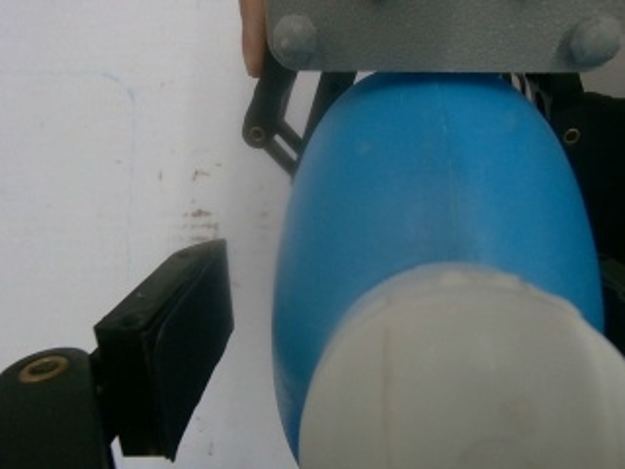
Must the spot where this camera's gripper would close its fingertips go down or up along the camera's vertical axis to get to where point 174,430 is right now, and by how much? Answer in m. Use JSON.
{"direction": "down", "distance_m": 0.027}

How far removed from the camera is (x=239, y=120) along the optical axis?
0.366 metres

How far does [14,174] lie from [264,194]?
0.219m

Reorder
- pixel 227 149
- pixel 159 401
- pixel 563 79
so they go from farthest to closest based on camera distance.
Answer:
pixel 227 149, pixel 563 79, pixel 159 401

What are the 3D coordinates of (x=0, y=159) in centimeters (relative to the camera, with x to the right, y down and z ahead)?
(-26.9, -6.5, 38.5)

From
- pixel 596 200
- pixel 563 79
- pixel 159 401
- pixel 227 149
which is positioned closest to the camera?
pixel 159 401

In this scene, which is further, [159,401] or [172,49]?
[172,49]

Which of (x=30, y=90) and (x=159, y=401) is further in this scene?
(x=30, y=90)

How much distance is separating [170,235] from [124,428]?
0.313 m

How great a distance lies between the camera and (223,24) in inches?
14.51

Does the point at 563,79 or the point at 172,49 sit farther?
the point at 172,49

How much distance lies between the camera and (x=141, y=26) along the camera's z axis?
0.375m

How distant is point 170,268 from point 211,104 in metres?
0.309

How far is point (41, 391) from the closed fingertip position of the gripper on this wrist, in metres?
0.077

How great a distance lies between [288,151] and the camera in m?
0.149

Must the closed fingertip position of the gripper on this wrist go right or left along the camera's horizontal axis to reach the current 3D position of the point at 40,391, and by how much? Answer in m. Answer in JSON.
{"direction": "left", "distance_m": 0.056}

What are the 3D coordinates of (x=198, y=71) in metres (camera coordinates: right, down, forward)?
(-0.097, -0.140, 0.370)

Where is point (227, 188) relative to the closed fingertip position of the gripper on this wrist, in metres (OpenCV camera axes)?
(-0.089, -0.046, 0.253)

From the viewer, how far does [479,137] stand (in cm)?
7.7

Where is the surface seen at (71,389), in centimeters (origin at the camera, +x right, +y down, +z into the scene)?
(-3.4, 2.2, 6.2)

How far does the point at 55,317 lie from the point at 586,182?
0.506 m

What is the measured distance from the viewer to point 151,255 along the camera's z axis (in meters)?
0.371

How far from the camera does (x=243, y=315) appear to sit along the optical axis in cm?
36.3

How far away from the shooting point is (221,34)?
368 millimetres

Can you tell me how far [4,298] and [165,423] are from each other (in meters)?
0.394

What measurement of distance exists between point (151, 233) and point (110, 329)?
323mm

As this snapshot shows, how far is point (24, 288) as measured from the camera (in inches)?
15.01
